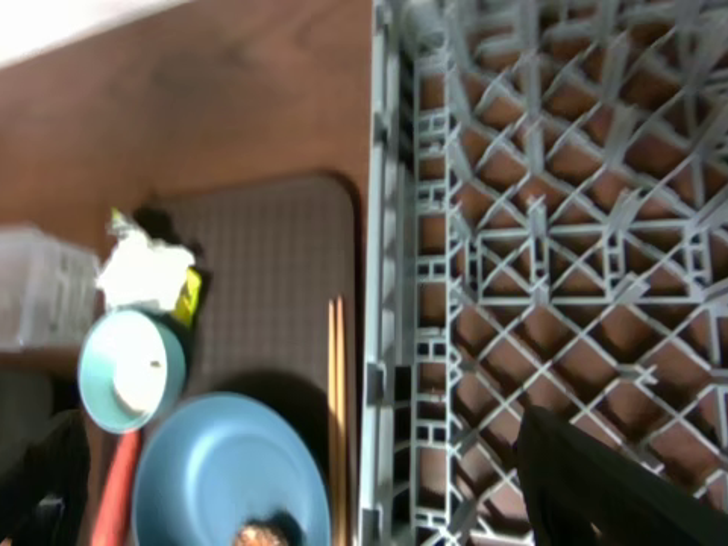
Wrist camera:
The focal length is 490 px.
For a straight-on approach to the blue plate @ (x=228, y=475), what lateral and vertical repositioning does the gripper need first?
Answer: Left by 78 millimeters, down by 308 millimeters
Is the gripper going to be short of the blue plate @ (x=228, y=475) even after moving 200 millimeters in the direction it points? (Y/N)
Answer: Y
